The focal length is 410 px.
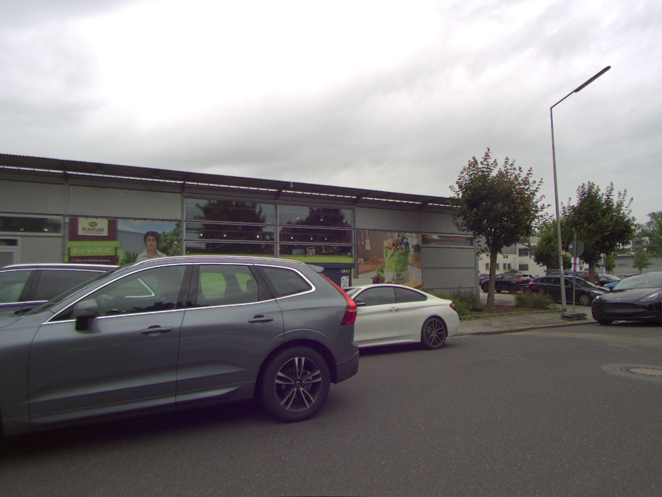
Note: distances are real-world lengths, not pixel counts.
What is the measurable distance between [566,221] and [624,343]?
18145 millimetres

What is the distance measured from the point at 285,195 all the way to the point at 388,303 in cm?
1005

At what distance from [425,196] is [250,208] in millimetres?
8652

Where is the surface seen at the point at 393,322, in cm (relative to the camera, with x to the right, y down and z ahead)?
(124, 142, 811)

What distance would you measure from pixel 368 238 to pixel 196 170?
27.5 feet

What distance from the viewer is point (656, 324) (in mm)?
11144

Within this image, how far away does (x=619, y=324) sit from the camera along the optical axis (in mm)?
11645

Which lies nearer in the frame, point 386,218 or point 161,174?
point 161,174

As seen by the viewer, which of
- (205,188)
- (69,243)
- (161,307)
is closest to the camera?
(161,307)

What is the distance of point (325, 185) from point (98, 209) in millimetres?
8517

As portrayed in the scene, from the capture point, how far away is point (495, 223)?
1734cm

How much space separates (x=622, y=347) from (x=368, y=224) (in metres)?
12.2

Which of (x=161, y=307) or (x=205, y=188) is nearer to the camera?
(x=161, y=307)

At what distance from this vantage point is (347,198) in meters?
18.6

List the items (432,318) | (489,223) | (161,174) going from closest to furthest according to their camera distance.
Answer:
1. (432,318)
2. (161,174)
3. (489,223)

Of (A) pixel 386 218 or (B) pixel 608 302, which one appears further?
(A) pixel 386 218

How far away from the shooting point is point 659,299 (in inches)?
474

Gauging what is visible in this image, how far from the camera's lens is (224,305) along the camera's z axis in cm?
386

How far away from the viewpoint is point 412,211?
66.7 ft

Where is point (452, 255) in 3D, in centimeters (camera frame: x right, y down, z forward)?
(635, 36, 2142)

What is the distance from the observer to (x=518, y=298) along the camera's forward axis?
18.2 metres

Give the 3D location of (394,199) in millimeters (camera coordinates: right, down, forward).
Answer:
(3038, -2251, 19590)

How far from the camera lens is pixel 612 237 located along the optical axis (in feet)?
75.4
